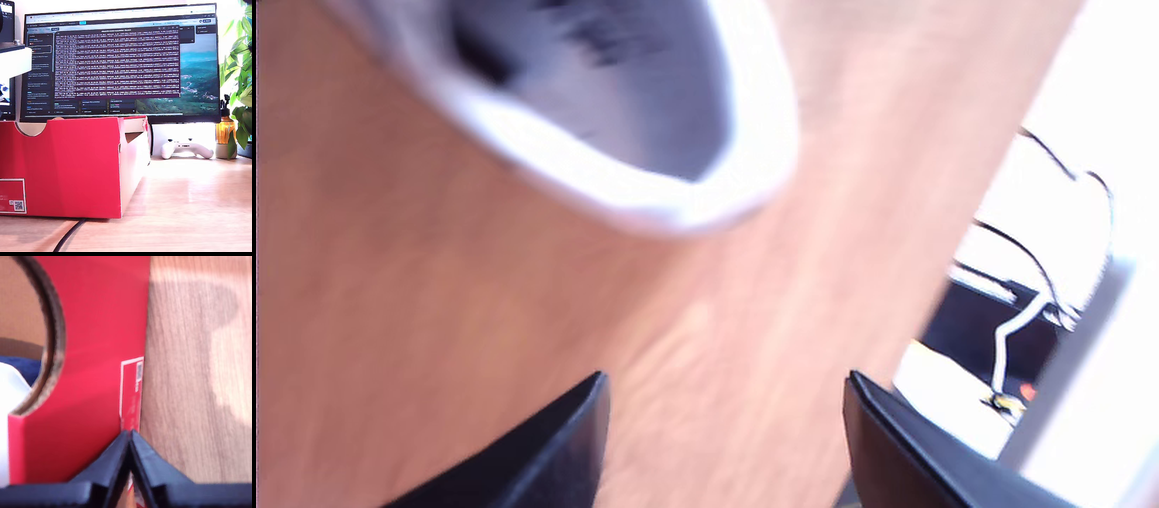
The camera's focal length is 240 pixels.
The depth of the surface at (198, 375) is 15 centimetres.
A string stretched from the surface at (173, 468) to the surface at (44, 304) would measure 7 centimetres.
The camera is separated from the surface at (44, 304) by 7 centimetres.
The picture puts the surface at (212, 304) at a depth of 14 centimetres.
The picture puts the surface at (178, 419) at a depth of 16 centimetres.
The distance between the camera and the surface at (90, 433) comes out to 9 centimetres.
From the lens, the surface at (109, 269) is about 9 centimetres away.
